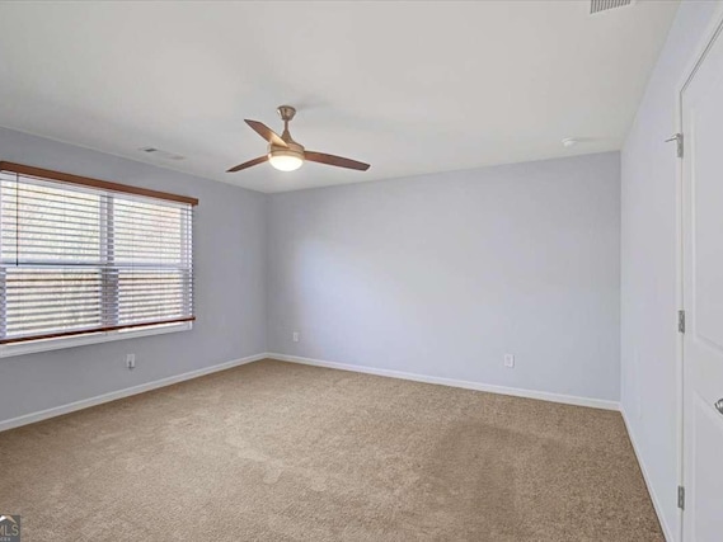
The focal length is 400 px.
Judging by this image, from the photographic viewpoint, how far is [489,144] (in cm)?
366

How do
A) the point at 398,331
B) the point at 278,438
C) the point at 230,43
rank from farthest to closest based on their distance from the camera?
the point at 398,331 > the point at 278,438 > the point at 230,43

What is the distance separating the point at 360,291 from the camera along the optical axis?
5.16 metres

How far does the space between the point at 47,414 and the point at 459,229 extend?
434 centimetres

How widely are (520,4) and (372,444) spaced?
2815 mm

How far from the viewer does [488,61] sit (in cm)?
223

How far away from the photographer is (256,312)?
5.71 metres

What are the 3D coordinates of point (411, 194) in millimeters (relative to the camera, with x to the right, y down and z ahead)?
(581, -904, 4824)

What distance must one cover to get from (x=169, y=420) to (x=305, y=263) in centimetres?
271

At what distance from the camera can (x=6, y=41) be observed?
199cm

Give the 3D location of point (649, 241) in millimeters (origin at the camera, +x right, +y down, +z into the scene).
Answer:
(1636, -166, 2369)

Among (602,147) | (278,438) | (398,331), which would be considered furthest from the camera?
(398,331)

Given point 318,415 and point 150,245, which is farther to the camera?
point 150,245

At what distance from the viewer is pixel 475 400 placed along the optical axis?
408 cm

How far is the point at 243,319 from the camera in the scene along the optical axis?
5.50m

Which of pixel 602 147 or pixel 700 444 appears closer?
pixel 700 444

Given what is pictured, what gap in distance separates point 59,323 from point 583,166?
5051mm

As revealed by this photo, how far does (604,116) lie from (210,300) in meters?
4.41

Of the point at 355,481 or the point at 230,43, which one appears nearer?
the point at 230,43

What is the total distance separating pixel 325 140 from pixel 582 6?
214cm

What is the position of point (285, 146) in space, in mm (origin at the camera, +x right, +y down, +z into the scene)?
(-506, -822, 2654)

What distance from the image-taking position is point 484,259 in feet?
14.5

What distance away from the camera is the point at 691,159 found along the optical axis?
1.61 m
